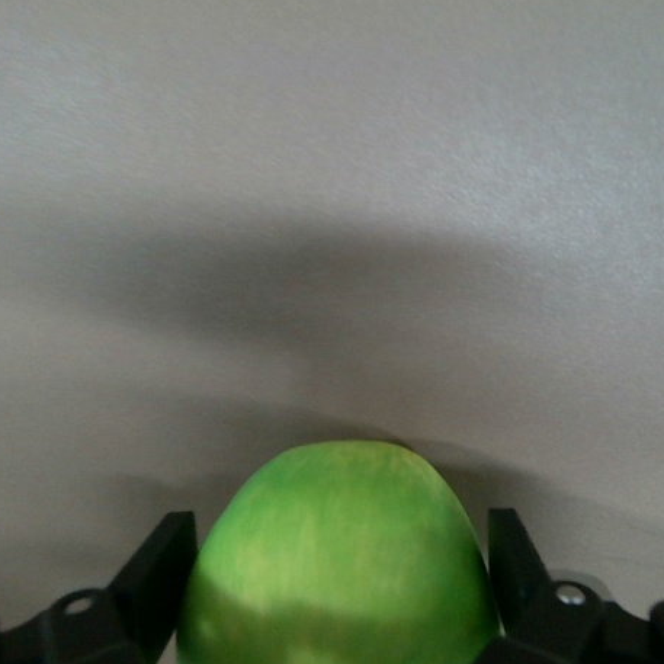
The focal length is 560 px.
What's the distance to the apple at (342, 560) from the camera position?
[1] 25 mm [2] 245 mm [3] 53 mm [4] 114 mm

4

